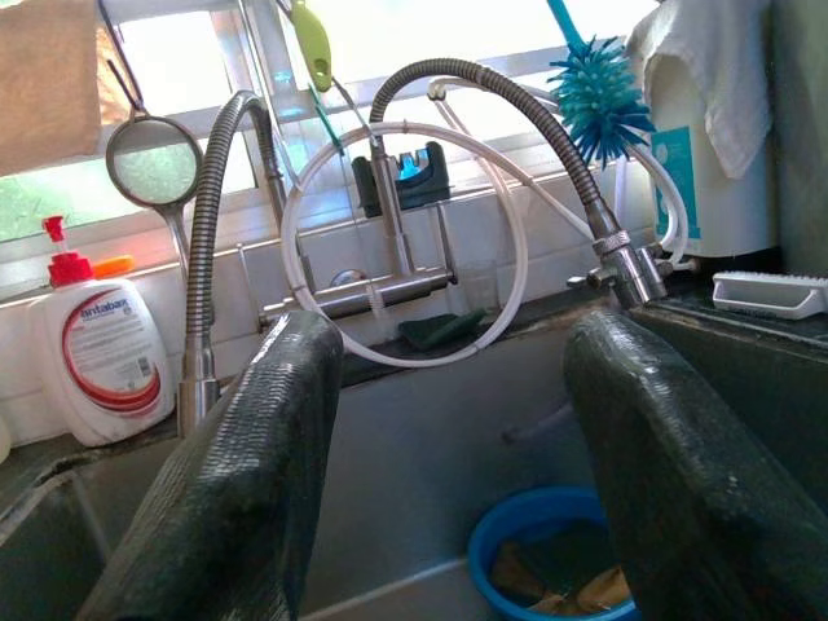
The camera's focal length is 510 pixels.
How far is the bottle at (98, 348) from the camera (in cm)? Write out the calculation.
Actual span ~ 15.8 cm
Endpoints: (72, 253), (123, 437)
Apparent span = sqrt((123 - 72)**2 + (437 - 253)**2) = 191 px
Depth = focal length * actual span / apparent span = 510 * 15.8 / 191 = 42.2 cm
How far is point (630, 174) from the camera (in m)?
0.535
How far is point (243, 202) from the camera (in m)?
0.539
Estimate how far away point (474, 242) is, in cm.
52.3
